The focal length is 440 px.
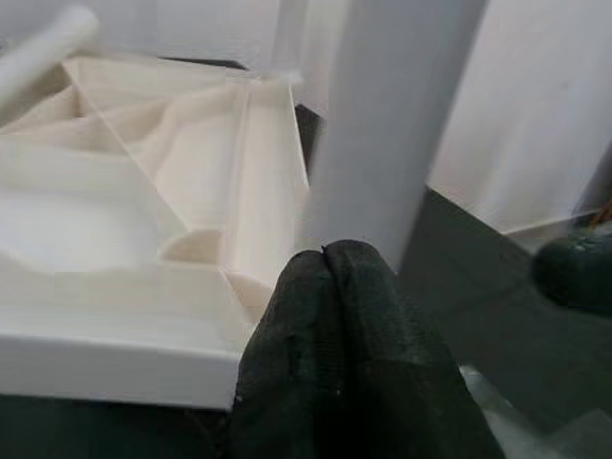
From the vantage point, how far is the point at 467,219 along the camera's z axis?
1.245 ft

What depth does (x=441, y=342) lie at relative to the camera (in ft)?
0.220

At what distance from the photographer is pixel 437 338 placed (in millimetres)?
67

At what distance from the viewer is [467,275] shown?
311 mm

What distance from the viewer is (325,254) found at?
9.3 centimetres

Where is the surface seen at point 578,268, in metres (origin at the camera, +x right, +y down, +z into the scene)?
(0.080, 0.011, 0.129)

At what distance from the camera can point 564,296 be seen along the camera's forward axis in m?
0.132

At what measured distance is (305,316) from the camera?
6.9cm

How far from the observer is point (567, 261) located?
0.131m

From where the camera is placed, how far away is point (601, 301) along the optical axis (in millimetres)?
128
